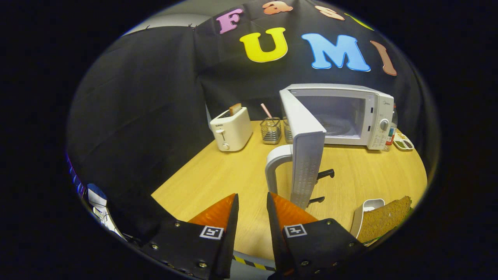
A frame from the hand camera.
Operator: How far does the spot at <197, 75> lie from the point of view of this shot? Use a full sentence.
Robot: The spot at <197, 75> sits 75.5 cm from the camera.
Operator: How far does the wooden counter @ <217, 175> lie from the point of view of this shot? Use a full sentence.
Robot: The wooden counter @ <217, 175> sits 43.6 cm from the camera.
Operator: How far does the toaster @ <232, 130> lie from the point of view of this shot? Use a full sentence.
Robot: The toaster @ <232, 130> sits 49.6 cm from the camera.
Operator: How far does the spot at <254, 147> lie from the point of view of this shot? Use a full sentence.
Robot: The spot at <254, 147> sits 54.7 cm from the camera.
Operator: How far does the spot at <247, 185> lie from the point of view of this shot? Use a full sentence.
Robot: The spot at <247, 185> sits 36.4 cm from the camera.
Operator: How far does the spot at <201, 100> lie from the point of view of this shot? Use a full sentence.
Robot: The spot at <201, 100> sits 83.8 cm from the camera.
